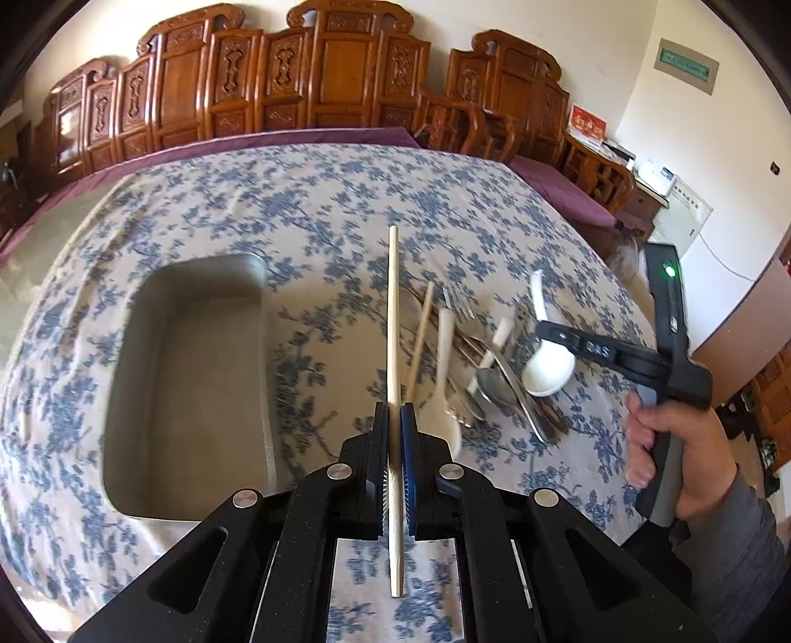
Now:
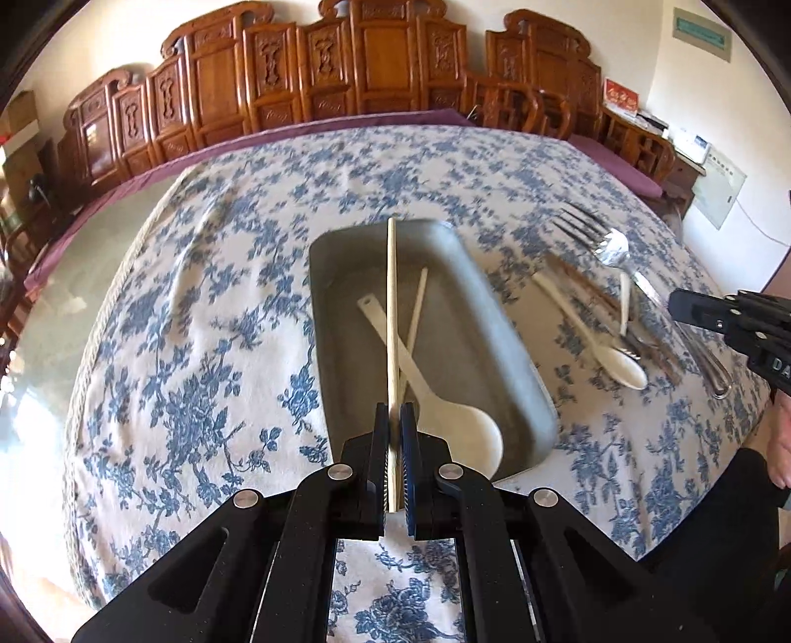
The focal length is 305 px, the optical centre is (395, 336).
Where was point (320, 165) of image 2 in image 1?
[221, 186]
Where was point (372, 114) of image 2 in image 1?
[320, 128]
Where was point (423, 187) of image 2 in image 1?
[300, 212]
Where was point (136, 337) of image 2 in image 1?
[44, 342]
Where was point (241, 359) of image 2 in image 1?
[99, 374]
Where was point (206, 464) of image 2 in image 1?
[65, 455]
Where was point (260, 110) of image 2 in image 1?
[215, 117]
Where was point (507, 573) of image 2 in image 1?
on the gripper
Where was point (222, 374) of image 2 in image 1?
[86, 385]
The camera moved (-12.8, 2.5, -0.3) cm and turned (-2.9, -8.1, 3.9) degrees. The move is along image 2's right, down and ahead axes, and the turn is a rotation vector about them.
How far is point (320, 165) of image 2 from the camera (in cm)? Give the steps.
Match in image 1: (221, 186)
Lens distortion: too large to triangulate
Depth by eye ≈ 43.7 cm
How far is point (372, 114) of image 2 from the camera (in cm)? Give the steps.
Match in image 1: (320, 128)
Lens distortion: too large to triangulate
Depth by eye ≈ 99.2 cm
